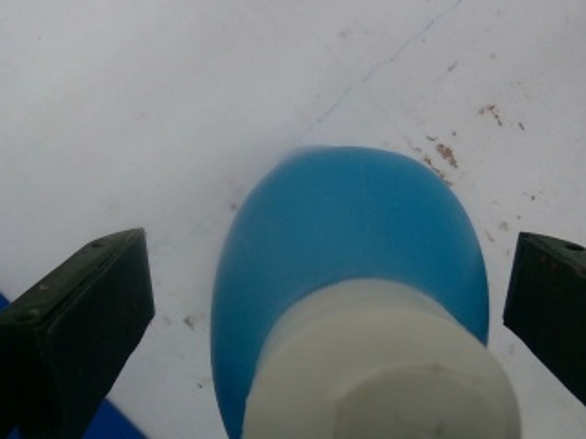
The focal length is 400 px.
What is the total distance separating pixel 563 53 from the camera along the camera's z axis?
20.8cm

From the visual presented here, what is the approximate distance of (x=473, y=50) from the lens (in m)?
0.21

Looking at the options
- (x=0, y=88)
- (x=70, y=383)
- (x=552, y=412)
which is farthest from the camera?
(x=552, y=412)

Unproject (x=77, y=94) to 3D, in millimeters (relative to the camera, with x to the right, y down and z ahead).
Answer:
(-111, -65, 203)

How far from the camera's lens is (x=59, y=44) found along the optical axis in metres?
0.20

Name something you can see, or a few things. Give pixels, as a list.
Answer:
- blue bottle [339, 238]
- white cap [385, 364]

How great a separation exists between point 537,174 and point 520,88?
47mm

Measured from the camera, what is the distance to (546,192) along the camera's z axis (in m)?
0.22

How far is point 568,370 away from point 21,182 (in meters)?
0.24

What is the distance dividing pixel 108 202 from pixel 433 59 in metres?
0.19

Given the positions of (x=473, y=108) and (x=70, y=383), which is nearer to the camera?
(x=70, y=383)

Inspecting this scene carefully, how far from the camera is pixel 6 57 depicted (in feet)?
0.65

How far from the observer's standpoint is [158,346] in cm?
22.5

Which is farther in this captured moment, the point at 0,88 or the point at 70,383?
the point at 0,88

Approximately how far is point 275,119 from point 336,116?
0.03 metres

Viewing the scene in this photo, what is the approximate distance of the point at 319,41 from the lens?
0.666 feet

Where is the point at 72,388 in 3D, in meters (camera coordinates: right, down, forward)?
(-0.036, 0.028, 0.064)

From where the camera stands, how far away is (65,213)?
0.21 metres
